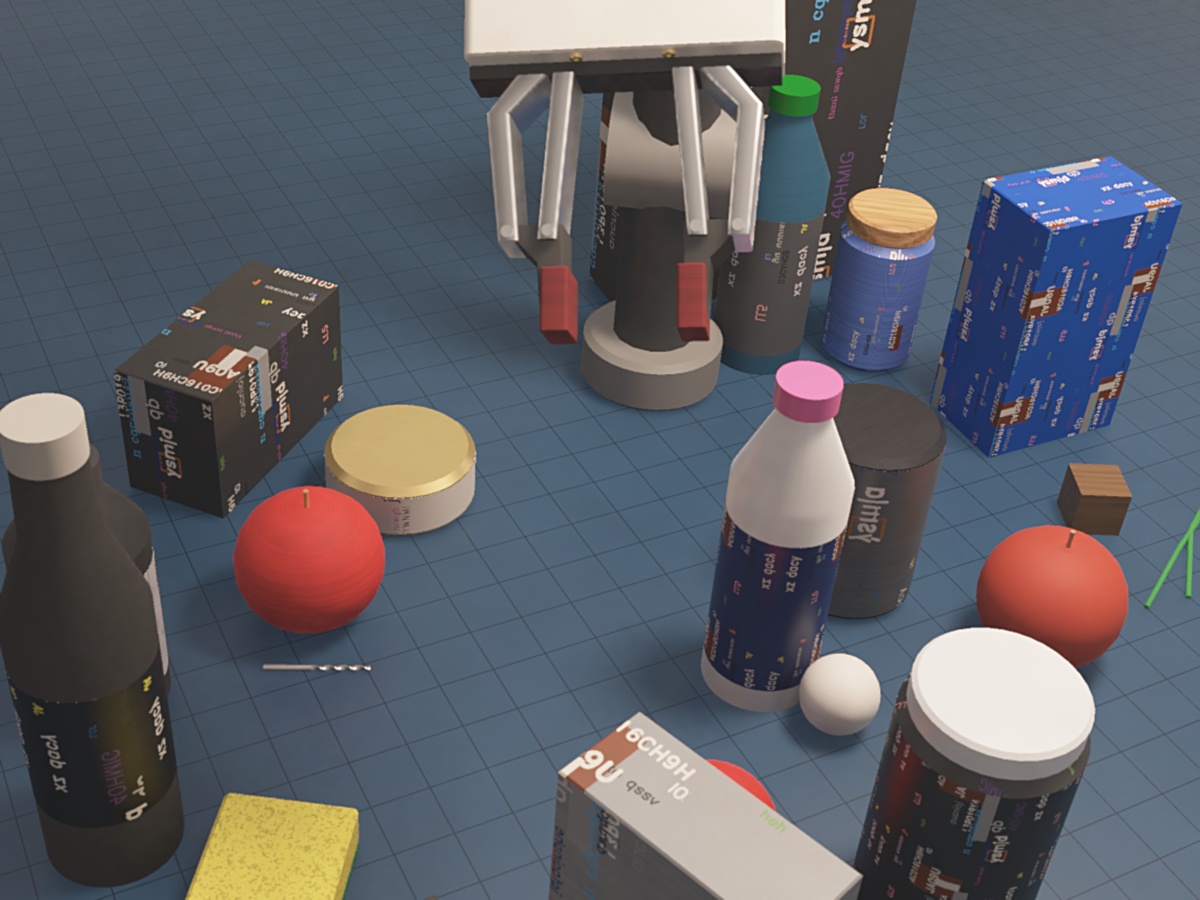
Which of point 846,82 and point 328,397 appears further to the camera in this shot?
point 846,82

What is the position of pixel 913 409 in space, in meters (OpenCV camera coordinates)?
(0.164, -0.021, 0.819)

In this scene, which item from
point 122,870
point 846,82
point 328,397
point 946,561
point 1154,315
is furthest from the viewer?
point 1154,315

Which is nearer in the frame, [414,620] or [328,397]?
[414,620]

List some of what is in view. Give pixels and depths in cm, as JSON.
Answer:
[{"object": "can", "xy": [403, 467], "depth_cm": 87.2}, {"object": "bottle", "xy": [83, 661], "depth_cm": 60.0}]

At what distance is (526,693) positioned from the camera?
790 millimetres

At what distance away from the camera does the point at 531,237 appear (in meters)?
0.571

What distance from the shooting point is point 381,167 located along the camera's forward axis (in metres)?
1.227

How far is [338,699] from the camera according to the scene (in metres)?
0.778

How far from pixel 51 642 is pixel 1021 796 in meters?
0.376

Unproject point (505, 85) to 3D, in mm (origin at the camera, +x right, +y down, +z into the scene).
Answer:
(-35, -137, 588)

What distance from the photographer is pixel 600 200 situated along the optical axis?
1069 mm

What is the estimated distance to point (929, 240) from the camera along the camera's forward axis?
1000mm

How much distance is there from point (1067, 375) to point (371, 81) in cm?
67.7

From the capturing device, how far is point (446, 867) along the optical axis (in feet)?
2.302

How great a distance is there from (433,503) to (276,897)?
0.886 feet

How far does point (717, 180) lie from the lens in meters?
0.898

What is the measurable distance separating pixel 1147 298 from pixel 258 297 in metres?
0.533
